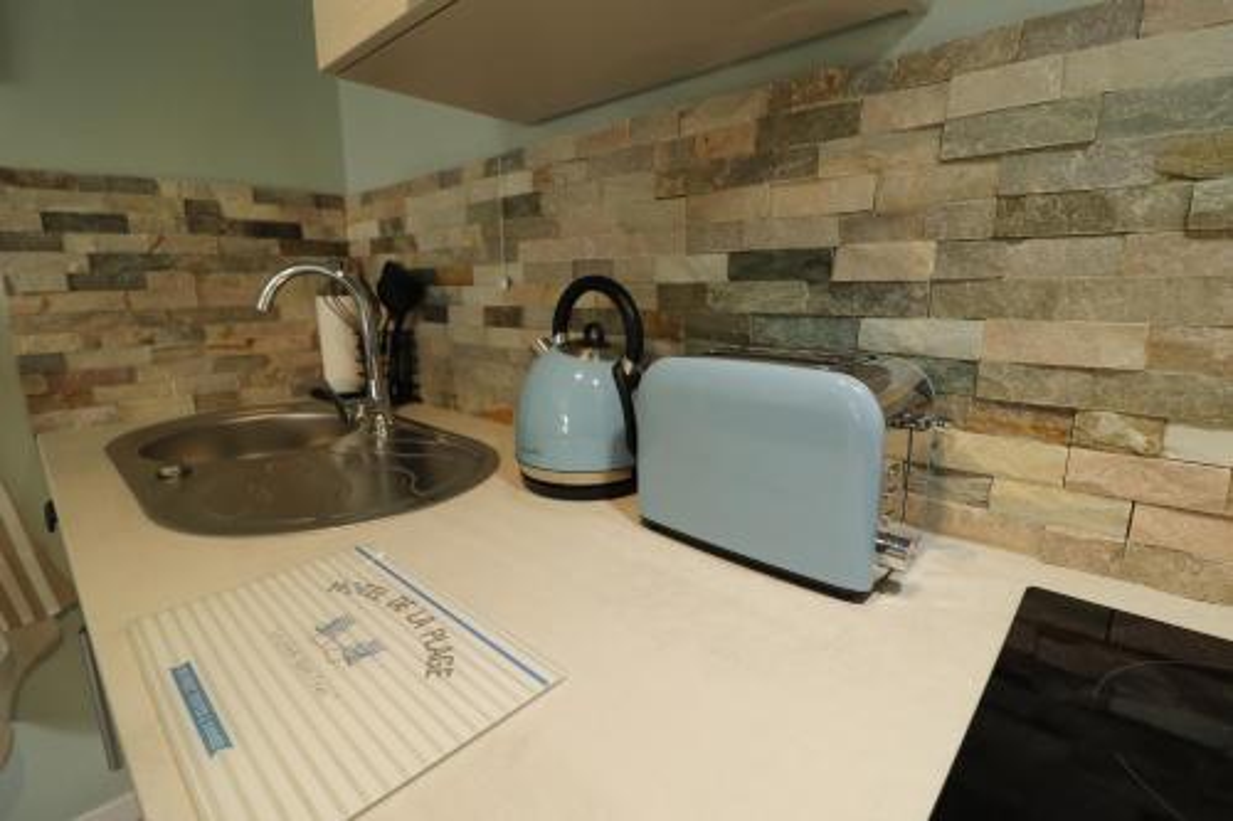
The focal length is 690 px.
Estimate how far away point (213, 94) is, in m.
1.242
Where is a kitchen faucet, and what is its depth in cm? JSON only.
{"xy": [368, 336], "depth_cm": 111.0}
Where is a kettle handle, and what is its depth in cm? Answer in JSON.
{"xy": [630, 341], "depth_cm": 79.2}
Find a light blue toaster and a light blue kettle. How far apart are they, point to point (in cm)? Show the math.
Light blue toaster: pixel (778, 459), depth ≈ 59.9 cm
Light blue kettle: pixel (580, 403), depth ≈ 78.5 cm
Difference in the image plane ≈ 18.8 cm
Depth difference = 78.5 - 59.9 = 18.6 cm
Straight-line distance = √(difference in the image plane² + depth difference²) = √(18.8² + 18.6²) = 26.4 cm
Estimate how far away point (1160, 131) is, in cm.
55.1
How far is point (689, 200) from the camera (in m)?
0.831
